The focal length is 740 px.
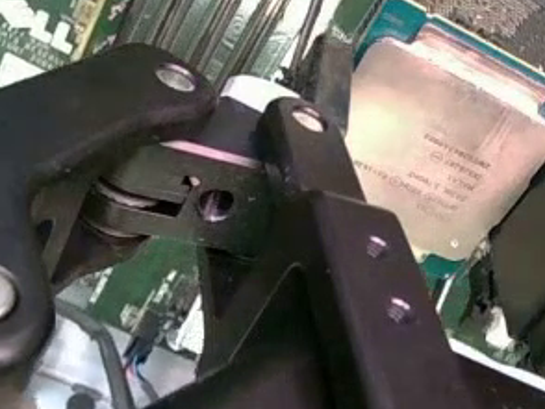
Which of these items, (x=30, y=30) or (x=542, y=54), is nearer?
(x=542, y=54)

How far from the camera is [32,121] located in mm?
87

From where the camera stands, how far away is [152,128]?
0.098 meters

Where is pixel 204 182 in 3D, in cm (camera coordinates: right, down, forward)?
(-0.9, -0.3, 10.4)

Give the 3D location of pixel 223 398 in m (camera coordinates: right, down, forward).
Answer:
(-0.004, 0.018, 0.068)

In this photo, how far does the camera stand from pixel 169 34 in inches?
7.44

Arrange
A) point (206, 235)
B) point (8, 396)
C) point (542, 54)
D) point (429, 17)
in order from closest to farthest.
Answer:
point (8, 396) < point (206, 235) < point (429, 17) < point (542, 54)

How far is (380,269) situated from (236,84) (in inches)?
2.05

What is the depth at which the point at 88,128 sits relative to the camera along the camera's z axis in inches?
3.53

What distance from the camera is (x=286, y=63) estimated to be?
190 millimetres

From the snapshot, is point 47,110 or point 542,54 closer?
point 47,110

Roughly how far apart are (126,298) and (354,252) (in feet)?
0.589

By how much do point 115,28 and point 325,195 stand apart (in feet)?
0.368

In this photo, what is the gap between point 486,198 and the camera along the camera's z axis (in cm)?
14.8

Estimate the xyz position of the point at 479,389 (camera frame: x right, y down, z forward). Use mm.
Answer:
(23, 21, 82)

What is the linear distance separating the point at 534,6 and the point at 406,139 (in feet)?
0.190

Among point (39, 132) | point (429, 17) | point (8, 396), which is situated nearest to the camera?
point (8, 396)

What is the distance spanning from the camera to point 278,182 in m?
0.100

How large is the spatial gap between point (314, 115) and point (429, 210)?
0.158 feet

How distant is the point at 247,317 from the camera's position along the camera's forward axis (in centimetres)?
9.7

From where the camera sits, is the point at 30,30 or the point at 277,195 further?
the point at 30,30

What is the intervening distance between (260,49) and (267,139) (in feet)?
0.282

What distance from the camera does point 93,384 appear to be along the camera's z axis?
0.983ft
